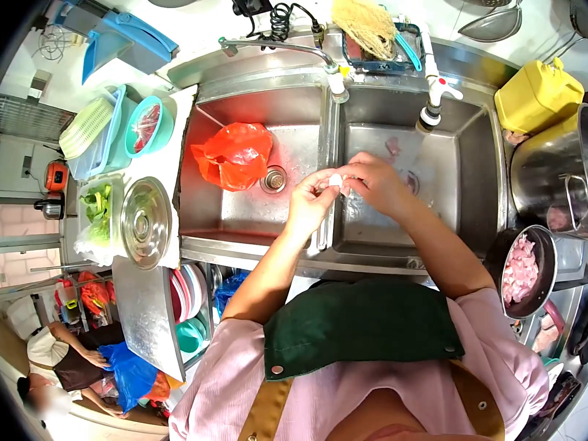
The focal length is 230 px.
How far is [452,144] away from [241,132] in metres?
0.811

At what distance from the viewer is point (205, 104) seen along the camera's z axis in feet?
2.247

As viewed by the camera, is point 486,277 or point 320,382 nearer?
point 320,382

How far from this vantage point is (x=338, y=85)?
0.420m

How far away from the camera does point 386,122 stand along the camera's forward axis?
29.08 inches

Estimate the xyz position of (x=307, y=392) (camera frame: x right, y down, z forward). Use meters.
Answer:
(0.009, 0.176, 0.182)

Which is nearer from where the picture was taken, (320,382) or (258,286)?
(320,382)

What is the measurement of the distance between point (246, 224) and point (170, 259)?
1.149ft

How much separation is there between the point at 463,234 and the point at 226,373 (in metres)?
0.773

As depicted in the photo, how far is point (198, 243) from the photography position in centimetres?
63.8

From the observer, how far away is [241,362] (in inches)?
8.44

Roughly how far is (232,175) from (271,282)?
35.9 centimetres

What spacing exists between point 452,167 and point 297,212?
672 millimetres

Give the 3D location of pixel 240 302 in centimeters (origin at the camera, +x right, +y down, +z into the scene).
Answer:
(-9.5, 14.1, 36.8)

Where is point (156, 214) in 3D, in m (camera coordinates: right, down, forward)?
(-0.455, -0.023, 0.647)

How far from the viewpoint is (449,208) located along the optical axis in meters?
0.667

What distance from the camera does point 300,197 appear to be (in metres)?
0.356

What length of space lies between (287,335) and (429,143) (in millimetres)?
792

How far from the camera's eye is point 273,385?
191 millimetres

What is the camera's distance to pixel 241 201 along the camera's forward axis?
900 mm
